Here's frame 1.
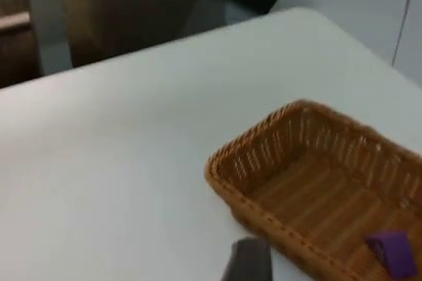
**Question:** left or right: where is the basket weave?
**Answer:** Right

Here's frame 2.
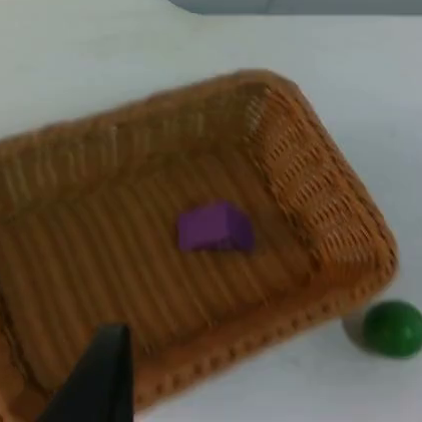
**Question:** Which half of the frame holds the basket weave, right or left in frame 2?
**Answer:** Left

